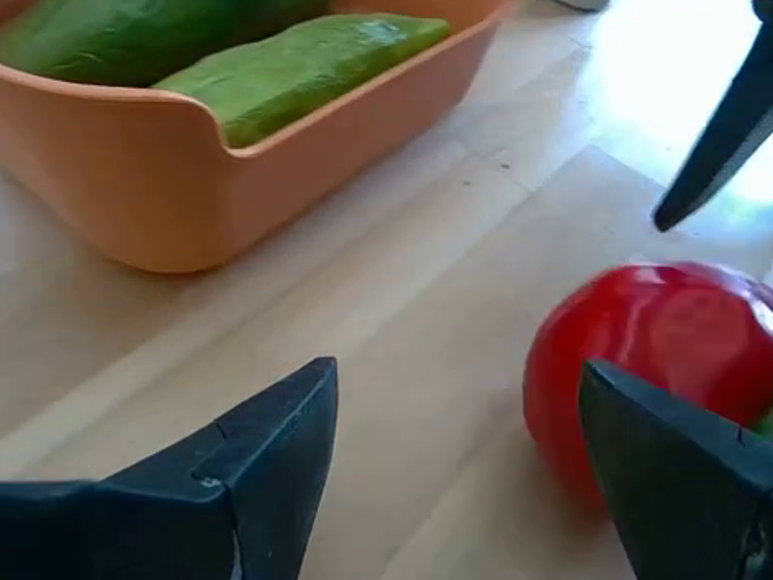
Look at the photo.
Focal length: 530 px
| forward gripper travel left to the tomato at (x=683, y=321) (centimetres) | 1.0 |
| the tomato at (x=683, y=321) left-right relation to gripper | right |
